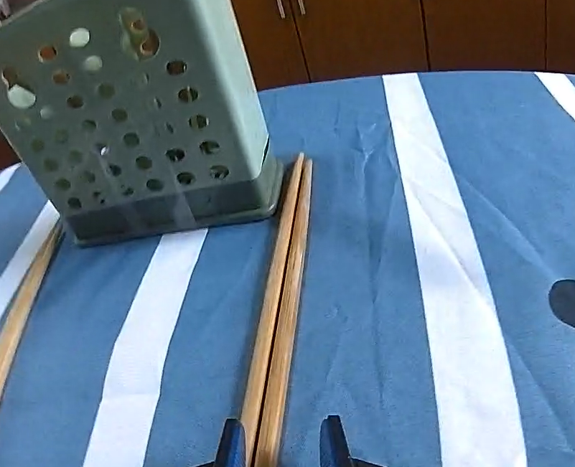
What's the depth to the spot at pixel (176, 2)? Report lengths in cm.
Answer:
15.5 centimetres
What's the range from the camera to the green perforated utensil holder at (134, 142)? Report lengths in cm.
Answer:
20.5 centimetres
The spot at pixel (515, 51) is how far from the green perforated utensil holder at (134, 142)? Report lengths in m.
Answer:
1.417 metres
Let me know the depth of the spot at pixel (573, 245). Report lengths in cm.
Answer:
17.2 centimetres
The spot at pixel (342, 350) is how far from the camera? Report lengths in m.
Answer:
0.158 metres
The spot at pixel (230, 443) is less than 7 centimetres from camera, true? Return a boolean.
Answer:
False
